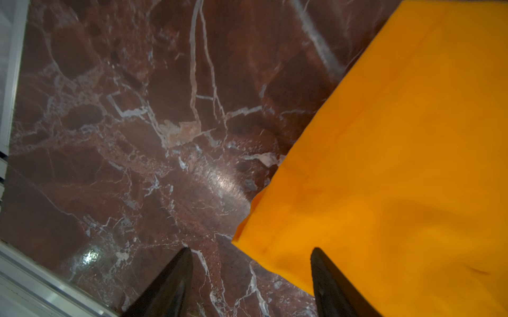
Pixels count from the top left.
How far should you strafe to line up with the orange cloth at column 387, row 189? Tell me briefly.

I'd say 3.5 in to the right.

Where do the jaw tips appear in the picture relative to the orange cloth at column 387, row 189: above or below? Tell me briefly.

The jaw tips appear below the orange cloth at column 387, row 189 in the picture.

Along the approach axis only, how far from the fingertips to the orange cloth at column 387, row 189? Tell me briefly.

Roughly 1.3 in.

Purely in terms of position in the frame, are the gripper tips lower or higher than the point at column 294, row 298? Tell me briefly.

The gripper tips are higher in the frame.

